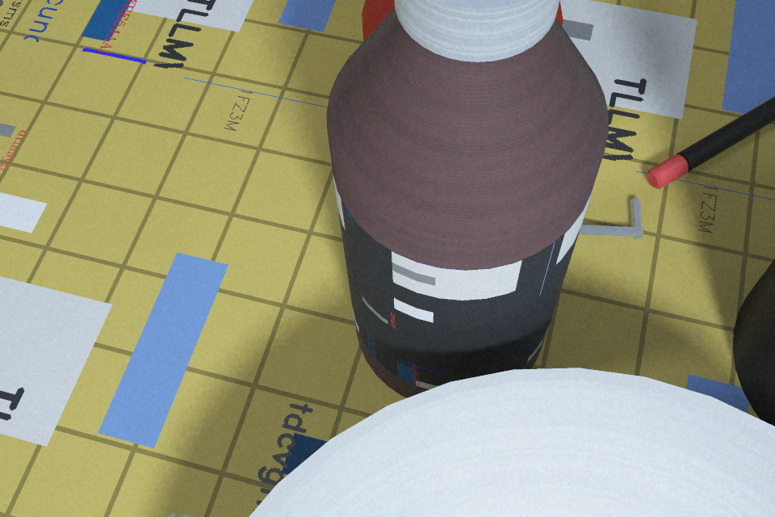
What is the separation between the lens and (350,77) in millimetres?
187

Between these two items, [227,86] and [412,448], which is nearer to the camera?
[412,448]

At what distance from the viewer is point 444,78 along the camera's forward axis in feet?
0.54

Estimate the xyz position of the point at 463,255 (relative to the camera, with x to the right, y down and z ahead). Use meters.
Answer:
(0.016, -0.001, 0.187)

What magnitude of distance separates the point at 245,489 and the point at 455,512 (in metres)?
0.07

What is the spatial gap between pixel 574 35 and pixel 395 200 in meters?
0.19

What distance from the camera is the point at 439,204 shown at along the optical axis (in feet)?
0.58

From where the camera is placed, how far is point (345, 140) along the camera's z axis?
0.18 m

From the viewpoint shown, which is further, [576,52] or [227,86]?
[227,86]

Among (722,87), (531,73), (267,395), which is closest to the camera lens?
(531,73)

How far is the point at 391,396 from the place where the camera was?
27.6 cm

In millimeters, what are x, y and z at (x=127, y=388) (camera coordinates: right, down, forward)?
(-81, 41, 280)

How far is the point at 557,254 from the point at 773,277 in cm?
8.5

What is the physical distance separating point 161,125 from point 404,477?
0.17 metres

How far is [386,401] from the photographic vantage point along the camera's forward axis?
0.28 meters

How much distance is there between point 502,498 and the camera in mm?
242

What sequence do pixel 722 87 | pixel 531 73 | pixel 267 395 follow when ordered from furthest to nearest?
pixel 722 87 → pixel 267 395 → pixel 531 73

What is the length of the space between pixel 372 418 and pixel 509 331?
0.04 metres

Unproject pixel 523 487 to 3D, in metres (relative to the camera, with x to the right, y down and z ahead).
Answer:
(0.037, 0.062, 0.241)

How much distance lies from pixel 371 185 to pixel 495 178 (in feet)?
0.08

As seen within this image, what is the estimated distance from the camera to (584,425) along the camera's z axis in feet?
0.76

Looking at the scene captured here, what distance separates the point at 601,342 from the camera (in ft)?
0.93

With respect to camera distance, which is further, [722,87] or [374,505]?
[722,87]
